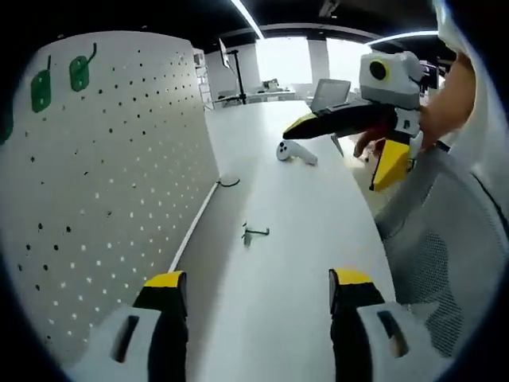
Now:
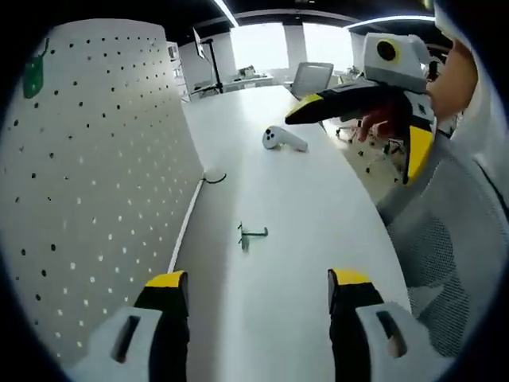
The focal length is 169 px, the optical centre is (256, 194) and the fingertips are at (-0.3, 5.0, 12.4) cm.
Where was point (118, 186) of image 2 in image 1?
[134, 185]
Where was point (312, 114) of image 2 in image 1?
[309, 131]
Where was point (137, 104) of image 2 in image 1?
[165, 110]
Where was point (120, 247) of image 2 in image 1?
[128, 240]
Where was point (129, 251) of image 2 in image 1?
[136, 244]
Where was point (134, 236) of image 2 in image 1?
[142, 233]
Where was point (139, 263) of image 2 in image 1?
[144, 257]
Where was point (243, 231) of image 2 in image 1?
[247, 228]
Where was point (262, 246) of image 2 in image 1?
[263, 244]
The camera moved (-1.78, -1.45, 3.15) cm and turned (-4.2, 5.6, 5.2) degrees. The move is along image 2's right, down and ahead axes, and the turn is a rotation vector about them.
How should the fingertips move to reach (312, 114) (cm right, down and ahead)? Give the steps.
Match in image 1: (309, 131)
Lens distortion: too large to triangulate
Depth ≈ 14.7 cm
Right of the camera ≈ 5.6 cm
Down from the camera ≈ -7.8 cm
Offset = (right, down, depth) − fingertips = (5.6, -7.8, 14.7) − (-0.3, 5.0, 12.4) = (5.9, -12.8, 2.3) cm
Between the fingers? no
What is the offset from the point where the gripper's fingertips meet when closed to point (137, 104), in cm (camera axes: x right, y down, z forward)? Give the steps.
Match in image 1: (165, 110)
Lens distortion: too large to triangulate
Depth ≈ 15.9 cm
Right of the camera ≈ -16.0 cm
Down from the camera ≈ -12.0 cm
Offset = (right, down, depth) − fingertips = (-16.0, -12.0, 15.9) − (-0.3, 5.0, 12.4) = (-15.7, -17.0, 3.5) cm
Between the fingers? no
